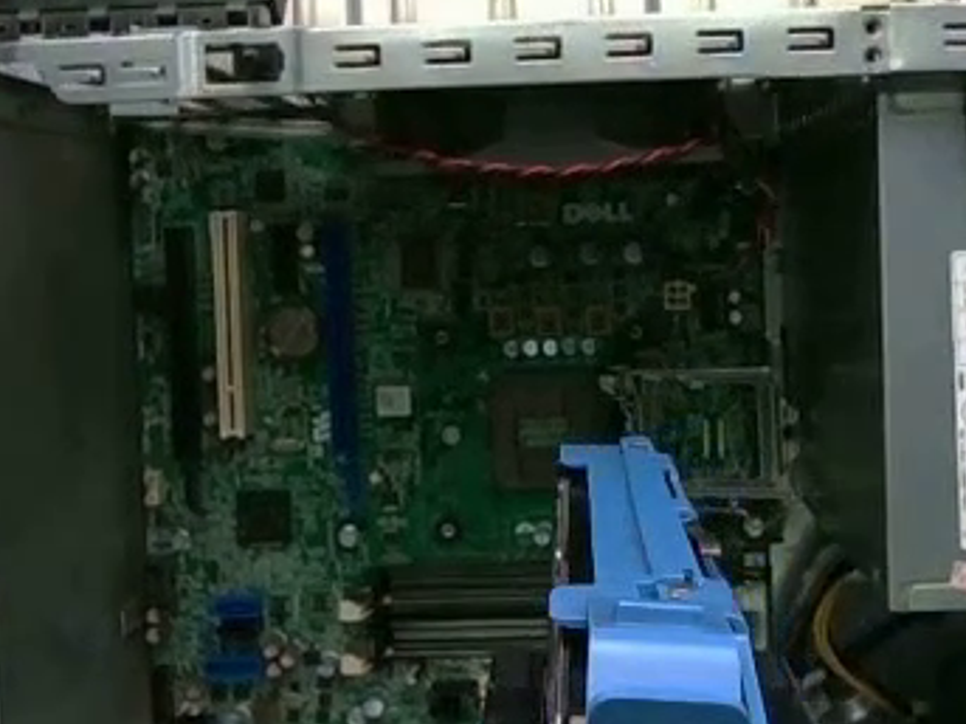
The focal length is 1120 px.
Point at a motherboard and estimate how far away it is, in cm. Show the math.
Position in the image: (378, 333)
Opposite edges: (146, 435), (785, 418)
Apparent size = √((785 - 146)² + (435 - 418)²) = 639 px
Real size ≈ 24.5 cm
Distance from the camera = focal length · real size / apparent size = 1120 · 24.5 / 639 = 42.9 cm
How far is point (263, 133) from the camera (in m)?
0.424
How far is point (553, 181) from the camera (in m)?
0.426
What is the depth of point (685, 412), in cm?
42.6
